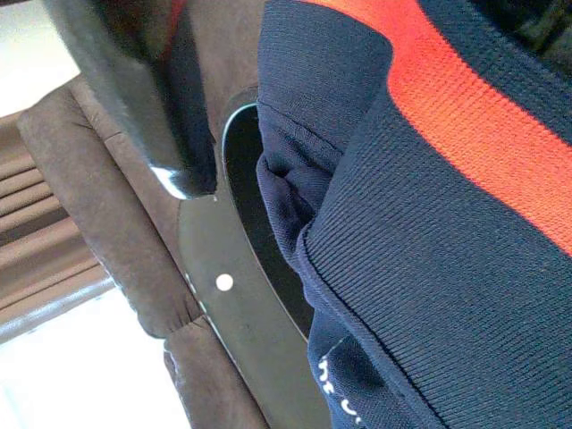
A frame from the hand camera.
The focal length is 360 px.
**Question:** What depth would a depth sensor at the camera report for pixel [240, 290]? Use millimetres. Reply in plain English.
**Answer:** The range from the camera to pixel [240, 290] is 381 mm.

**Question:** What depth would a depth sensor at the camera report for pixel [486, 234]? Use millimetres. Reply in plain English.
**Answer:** The range from the camera to pixel [486, 234] is 66 mm.

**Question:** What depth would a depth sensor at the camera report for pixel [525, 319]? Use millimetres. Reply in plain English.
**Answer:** The range from the camera to pixel [525, 319] is 68 mm.

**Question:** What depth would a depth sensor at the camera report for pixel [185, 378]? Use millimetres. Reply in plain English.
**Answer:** The range from the camera to pixel [185, 378] is 879 mm.

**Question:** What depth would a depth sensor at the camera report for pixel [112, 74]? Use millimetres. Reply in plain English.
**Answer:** The range from the camera to pixel [112, 74] is 62 mm.

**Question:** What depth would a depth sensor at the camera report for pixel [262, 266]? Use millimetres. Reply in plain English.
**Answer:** The range from the camera to pixel [262, 266] is 324 mm.

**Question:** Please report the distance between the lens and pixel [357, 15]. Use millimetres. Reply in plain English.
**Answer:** From the lens, pixel [357, 15] is about 64 mm away.

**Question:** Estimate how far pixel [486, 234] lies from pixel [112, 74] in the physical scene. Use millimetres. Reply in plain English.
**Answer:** Pixel [112, 74] and pixel [486, 234] sit about 73 mm from each other.

